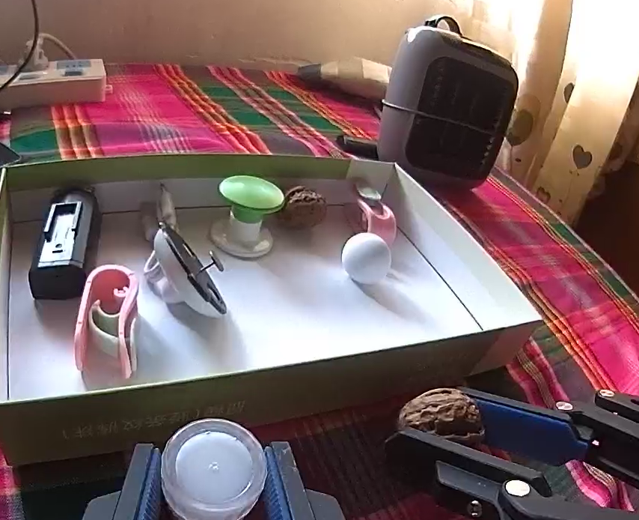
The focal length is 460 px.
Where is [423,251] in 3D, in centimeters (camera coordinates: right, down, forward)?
(6.7, -0.7, 29.2)

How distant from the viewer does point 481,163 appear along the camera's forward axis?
39.2 cm

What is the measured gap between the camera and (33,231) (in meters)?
0.201

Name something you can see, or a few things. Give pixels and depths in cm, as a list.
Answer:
- green knob [249,204]: 22.0 cm
- white ball [364,257]: 23.8 cm
- pink clip [105,318]: 15.9 cm
- box [135,421]: 12.3 cm
- translucent white round cap [212,476]: 10.2 cm

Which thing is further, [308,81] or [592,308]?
[308,81]

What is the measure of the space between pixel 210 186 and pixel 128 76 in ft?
0.959

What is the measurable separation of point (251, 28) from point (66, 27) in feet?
0.786

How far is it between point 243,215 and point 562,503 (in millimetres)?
185

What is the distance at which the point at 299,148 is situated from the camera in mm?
371

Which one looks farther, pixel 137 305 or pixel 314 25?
pixel 314 25

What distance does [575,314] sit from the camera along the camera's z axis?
315 mm

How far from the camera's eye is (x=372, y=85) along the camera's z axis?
540mm

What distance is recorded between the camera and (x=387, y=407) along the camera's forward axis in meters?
0.186

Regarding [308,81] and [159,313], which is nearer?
[159,313]

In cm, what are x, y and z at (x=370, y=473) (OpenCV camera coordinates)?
(2.2, 7.7, 15.9)

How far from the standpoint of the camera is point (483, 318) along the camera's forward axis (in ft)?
0.825

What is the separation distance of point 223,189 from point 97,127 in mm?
162

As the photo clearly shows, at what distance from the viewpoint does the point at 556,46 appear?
492 mm
